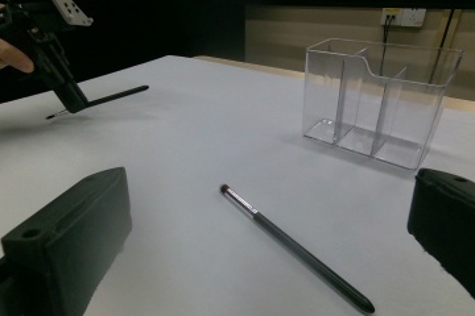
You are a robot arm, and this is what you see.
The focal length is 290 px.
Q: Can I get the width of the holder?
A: 127 millimeters.
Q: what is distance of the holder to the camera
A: 256 millimeters.
